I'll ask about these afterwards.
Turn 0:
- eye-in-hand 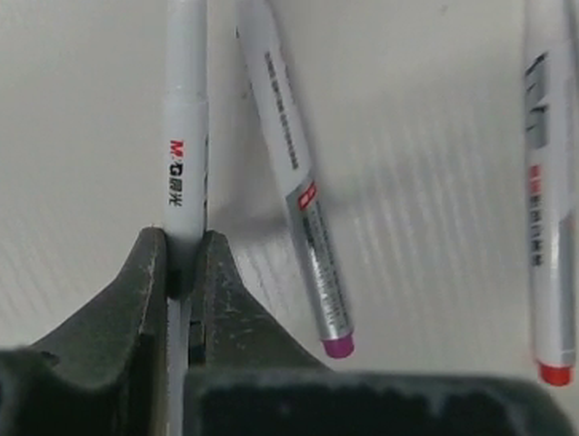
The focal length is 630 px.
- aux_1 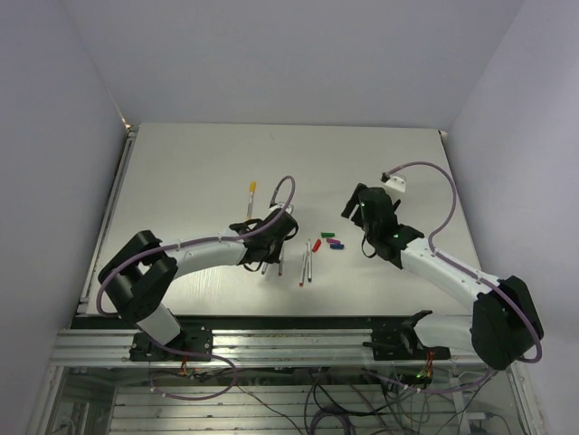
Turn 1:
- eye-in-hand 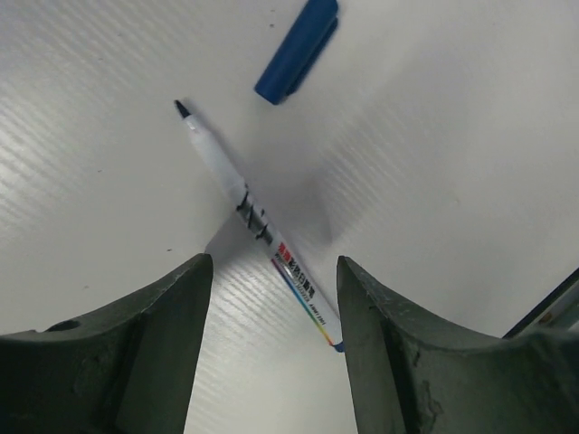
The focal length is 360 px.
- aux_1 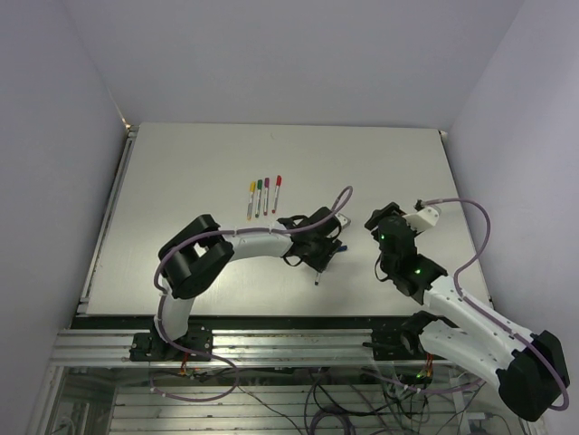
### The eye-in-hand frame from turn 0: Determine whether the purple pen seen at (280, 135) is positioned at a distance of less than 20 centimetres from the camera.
yes

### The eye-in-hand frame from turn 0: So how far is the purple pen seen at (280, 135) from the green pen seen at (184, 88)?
Straight line: 4.2 centimetres.

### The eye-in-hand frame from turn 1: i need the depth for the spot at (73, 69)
11.7 centimetres from the camera.

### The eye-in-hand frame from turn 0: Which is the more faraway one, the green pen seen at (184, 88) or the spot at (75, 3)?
The spot at (75, 3) is the farther one.

